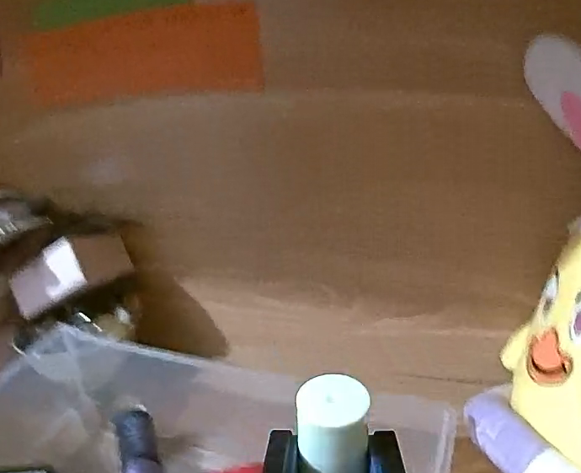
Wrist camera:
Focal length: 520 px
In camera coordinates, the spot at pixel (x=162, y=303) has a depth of 42.1 cm.
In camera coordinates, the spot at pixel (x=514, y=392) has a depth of 25.4 cm.
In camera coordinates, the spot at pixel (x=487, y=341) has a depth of 35.5 cm.
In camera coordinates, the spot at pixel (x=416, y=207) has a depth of 33.8 cm.
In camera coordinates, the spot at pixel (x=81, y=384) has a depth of 33.4 cm.
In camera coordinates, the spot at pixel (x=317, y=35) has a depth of 31.5 cm.
